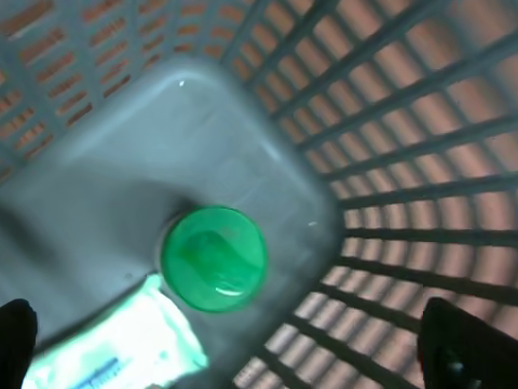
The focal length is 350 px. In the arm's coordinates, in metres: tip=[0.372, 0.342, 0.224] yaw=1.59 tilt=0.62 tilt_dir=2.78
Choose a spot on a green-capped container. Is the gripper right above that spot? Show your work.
Green-capped container: pixel (214, 259)
Going straight down, the gripper lands at: (171, 281)
Offset right in the picture ≈ 0.021 m
Offset up in the picture ≈ 0.011 m
Picture right, in the arm's axes = (cos(yaw), sin(yaw)) = (cos(1.59), sin(1.59)) = (-0.019, 1.000)
Picture up, in the arm's axes = (-sin(yaw), cos(yaw)) = (-1.000, -0.019)
Move = offset right * picture right + offset up * picture up = 0.021 * (-0.019, 1.000) + 0.011 * (-1.000, -0.019) = (-0.011, 0.021) m
Target = tip + move = (0.372, 0.342) + (-0.011, 0.021) = (0.361, 0.363) m
Length of the move = sqrt((-0.011)^2 + 0.021^2) = 0.024 m
Lined up (within 0.02 m)? 0.024 >= 0.02, so no
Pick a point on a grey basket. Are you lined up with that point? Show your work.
Grey basket: pixel (432, 129)
Going straight down, the gripper lands at: (171, 281)
Offset right in the picture ≈ 0.150 m
Offset up in the picture ≈ 0.086 m
Picture right, in the arm's axes = (cos(yaw), sin(yaw)) = (cos(1.59), sin(1.59)) = (-0.019, 1.000)
Picture up, in the arm's axes = (-sin(yaw), cos(yaw)) = (-1.000, -0.019)
Move = offset right * picture right + offset up * picture up = 0.150 * (-0.019, 1.000) + 0.086 * (-1.000, -0.019) = (-0.089, 0.148) m
Target = tip + move = (0.372, 0.342) + (-0.089, 0.148) = (0.283, 0.490) m
Length of the move = sqrt((-0.089)^2 + 0.148^2) = 0.173 m
Lined up (within 0.02 m)? 0.173 >= 0.02, so no
